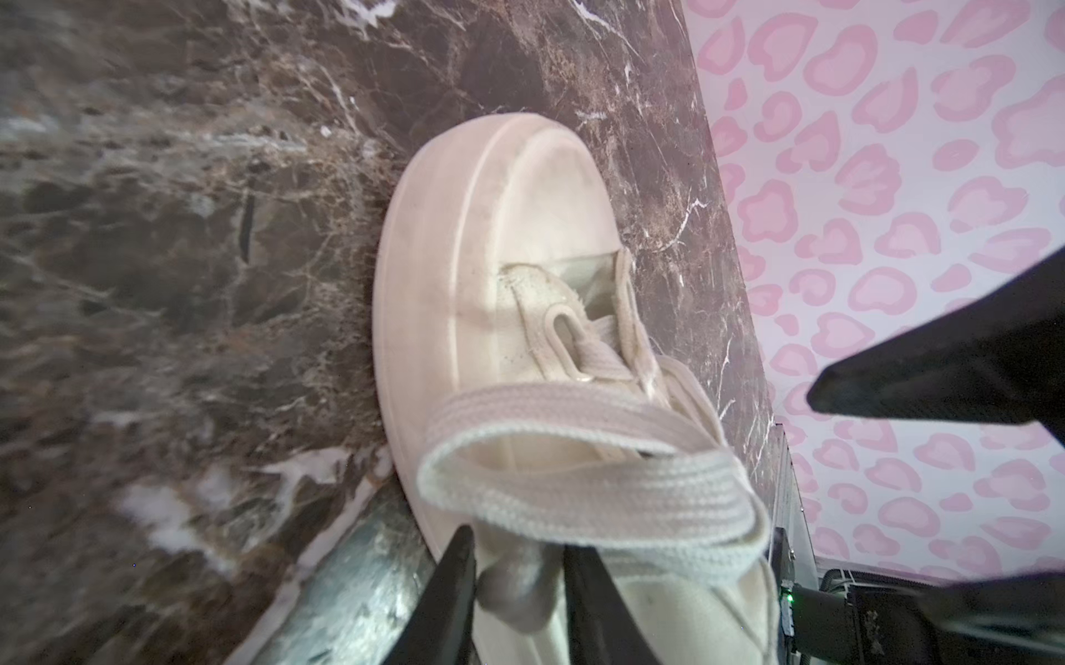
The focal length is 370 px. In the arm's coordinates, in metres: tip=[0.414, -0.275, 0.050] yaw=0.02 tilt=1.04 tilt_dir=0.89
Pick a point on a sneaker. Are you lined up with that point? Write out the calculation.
Sneaker: pixel (608, 423)
Going straight down, the gripper lands at: (436, 527)
Offset right in the image: about -0.007 m, after correcting for the viewing angle (in raw pixels, the point is right of the landing spot)
Offset up in the image: about 0.027 m
Image right, in the arm's axes = (cos(yaw), sin(yaw)) = (cos(0.02), sin(0.02)) = (1.000, 0.020)
Image up, in the arm's axes = (-sin(yaw), cos(yaw)) = (-0.020, 1.000)
Move = offset right * image right + offset up * image up = -0.007 * (1.000, 0.020) + 0.027 * (-0.020, 1.000) = (-0.008, 0.027) m
New position = tip + move = (0.414, -0.275) + (-0.008, 0.027) = (0.406, -0.248) m
Distance to move = sqrt((-0.008)^2 + 0.027^2) = 0.028 m
Lined up (within 0.02 m)? 0.028 >= 0.02, so no
